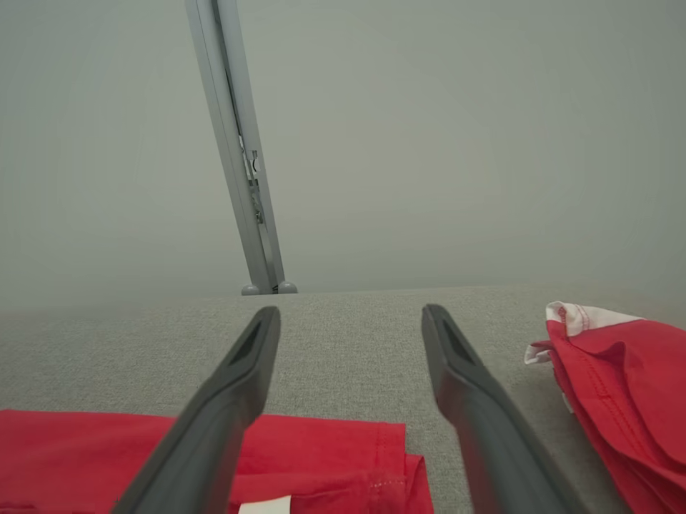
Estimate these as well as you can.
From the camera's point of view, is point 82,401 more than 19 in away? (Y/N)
N

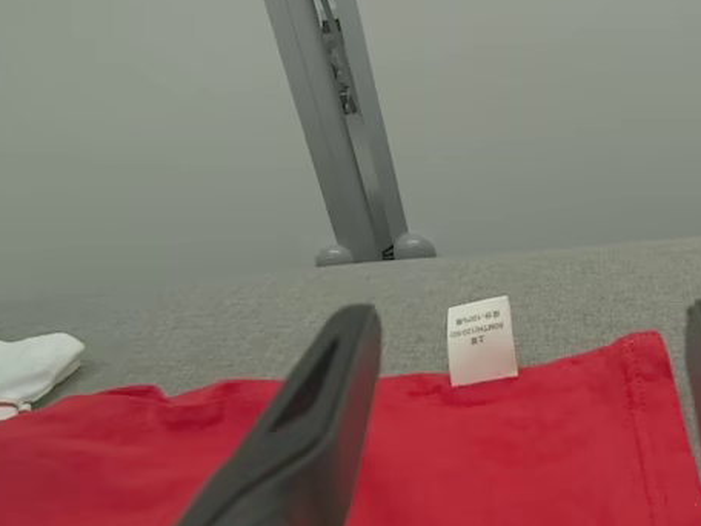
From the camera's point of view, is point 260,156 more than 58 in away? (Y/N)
N

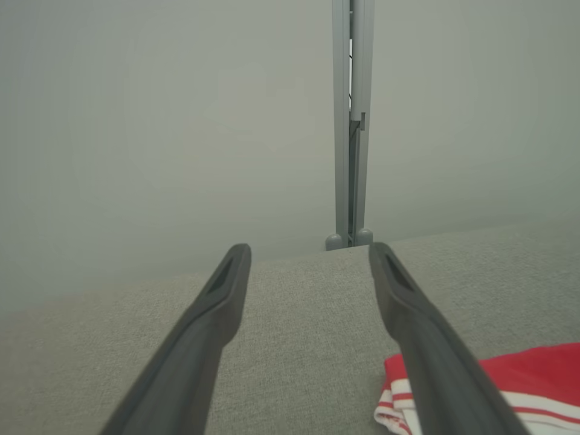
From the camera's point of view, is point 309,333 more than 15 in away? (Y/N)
N

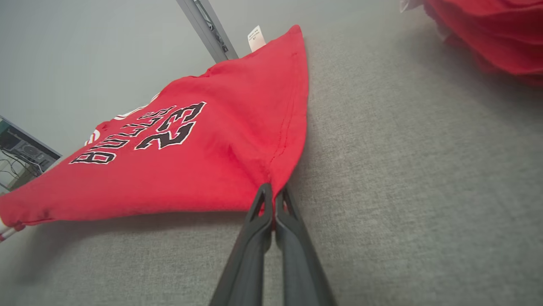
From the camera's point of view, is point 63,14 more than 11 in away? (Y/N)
Y

